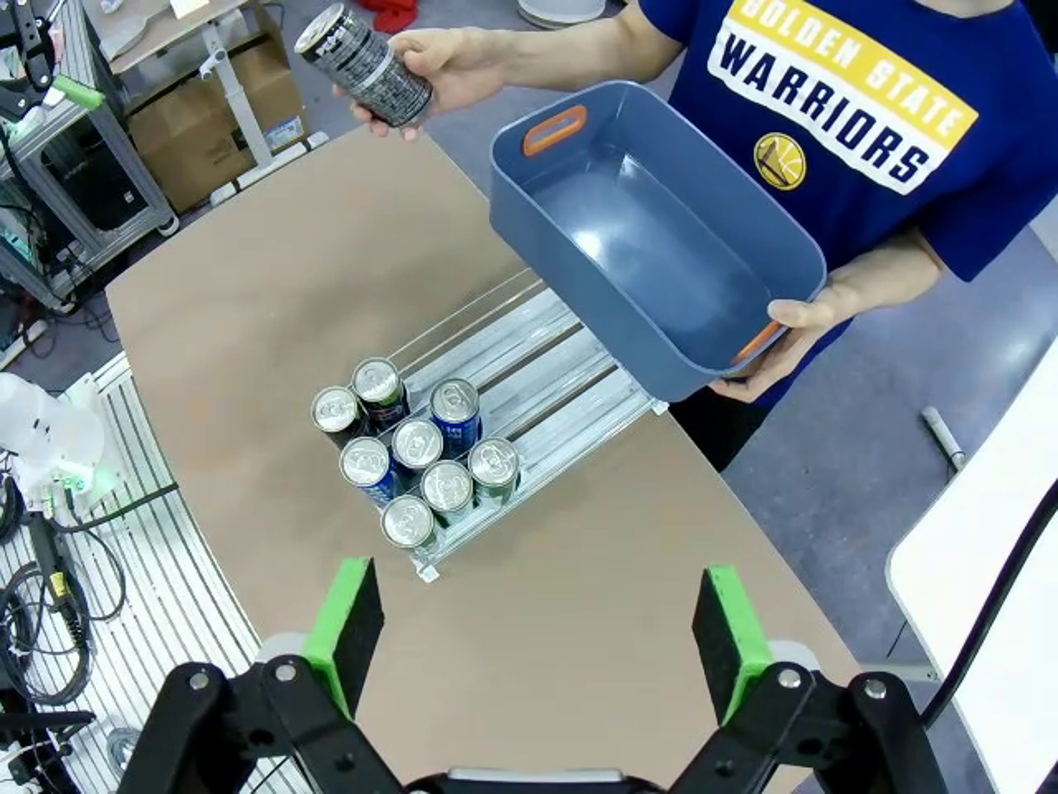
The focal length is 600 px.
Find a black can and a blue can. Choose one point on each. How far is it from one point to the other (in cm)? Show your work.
Black can: pixel (339, 45), depth: about 37.0 cm
Blue can: pixel (453, 401), depth: about 61.4 cm
Gap in the image plane: about 26.9 cm
Depth gap = 61.4 - 37.0 = 24.4 cm
Distance = sqrt(gap in the image plane^2 + depth gap^2) = sqrt(26.9^2 + 24.4^2) = 36.3 cm
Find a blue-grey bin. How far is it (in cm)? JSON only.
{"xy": [658, 240], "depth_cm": 57.5}
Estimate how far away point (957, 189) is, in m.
0.426
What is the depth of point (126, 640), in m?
0.749
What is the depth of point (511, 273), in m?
0.828
